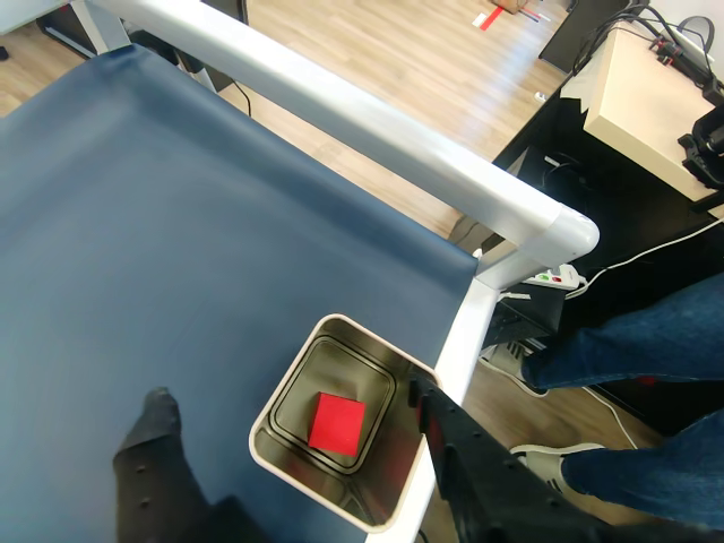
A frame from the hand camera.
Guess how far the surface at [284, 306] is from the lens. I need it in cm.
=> 22.4 centimeters
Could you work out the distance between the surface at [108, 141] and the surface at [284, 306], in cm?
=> 21.1 centimeters
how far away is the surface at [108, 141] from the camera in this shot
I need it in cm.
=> 23.8 centimeters
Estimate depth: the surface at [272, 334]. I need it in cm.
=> 21.7 centimeters
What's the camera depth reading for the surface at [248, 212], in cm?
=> 24.1 centimeters
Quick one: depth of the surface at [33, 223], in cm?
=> 21.1 centimeters
